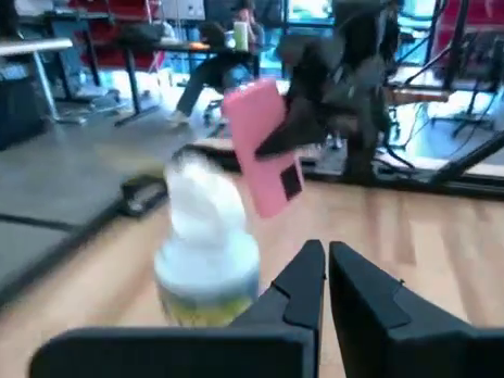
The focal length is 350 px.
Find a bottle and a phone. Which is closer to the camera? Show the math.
Bottle: pixel (208, 256), depth ≈ 20.0 cm
Phone: pixel (253, 104), depth ≈ 36.2 cm
Compare the depths: 20.0 < 36.2
Closer to the camera: bottle
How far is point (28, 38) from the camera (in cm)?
315.6
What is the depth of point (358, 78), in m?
0.418
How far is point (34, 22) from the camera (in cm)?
330.9
